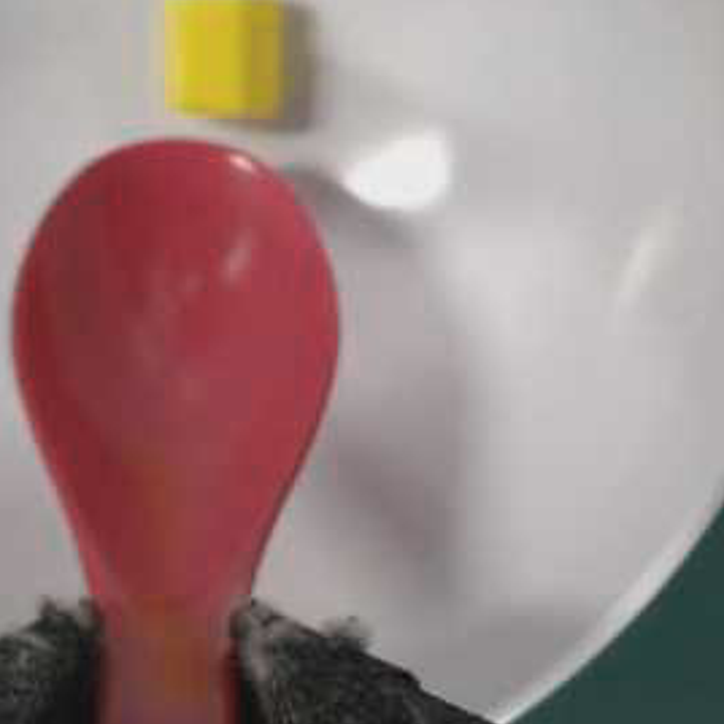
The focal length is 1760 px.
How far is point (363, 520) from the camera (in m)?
0.229
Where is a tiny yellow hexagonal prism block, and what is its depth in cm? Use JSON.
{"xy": [222, 36], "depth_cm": 22.8}
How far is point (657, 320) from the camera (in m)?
0.198
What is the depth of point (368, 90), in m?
0.235
